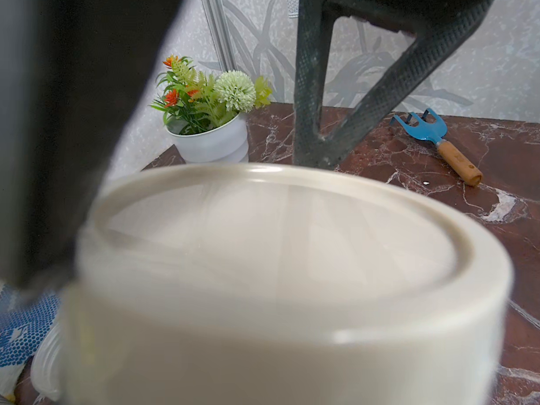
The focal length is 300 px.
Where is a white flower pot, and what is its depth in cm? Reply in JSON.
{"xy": [220, 145], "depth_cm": 45.5}
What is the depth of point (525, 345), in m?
0.269
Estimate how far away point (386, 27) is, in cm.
10.7
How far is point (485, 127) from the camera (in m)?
0.519
